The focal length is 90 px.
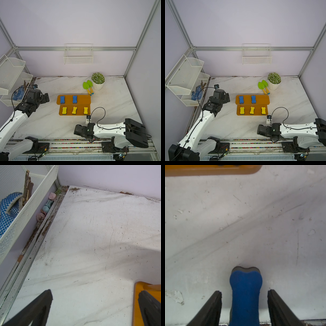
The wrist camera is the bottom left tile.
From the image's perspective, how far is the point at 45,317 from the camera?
0.092 meters

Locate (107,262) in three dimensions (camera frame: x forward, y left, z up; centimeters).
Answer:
(30.8, -9.6, -5.5)

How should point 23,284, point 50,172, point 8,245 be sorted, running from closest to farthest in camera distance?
point 8,245 → point 50,172 → point 23,284

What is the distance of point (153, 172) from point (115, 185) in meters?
0.160

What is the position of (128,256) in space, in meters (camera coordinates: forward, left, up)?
(0.302, -0.174, -0.037)

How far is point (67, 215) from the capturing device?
1.374 ft

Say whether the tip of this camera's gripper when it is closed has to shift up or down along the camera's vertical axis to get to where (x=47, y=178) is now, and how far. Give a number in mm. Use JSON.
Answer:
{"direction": "up", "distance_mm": 204}

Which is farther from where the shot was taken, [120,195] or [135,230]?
[120,195]

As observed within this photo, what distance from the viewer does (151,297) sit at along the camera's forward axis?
0.070 meters

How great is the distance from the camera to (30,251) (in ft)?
1.305

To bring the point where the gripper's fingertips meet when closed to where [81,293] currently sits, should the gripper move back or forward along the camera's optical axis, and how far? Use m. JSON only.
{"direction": "forward", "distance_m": 0.191}

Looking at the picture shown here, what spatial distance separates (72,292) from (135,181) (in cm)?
49.1

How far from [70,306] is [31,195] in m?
0.316

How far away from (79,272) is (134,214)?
331 millimetres

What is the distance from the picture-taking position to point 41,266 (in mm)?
344

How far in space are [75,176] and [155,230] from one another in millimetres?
446

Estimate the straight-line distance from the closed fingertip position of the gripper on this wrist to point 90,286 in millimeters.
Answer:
208

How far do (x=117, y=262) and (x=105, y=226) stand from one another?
15.0cm

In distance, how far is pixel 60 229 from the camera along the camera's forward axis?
39.3 centimetres

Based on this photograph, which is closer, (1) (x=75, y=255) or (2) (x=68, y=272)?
(2) (x=68, y=272)

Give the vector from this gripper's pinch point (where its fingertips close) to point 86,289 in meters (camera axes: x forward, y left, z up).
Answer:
(0.193, -0.003, -0.081)

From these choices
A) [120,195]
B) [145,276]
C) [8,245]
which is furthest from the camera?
[120,195]

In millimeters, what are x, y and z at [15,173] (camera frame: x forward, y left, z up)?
(306, 188, 201)

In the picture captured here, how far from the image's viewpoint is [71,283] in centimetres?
30.3

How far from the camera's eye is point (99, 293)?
0.275 m

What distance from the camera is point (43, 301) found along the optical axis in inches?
3.50
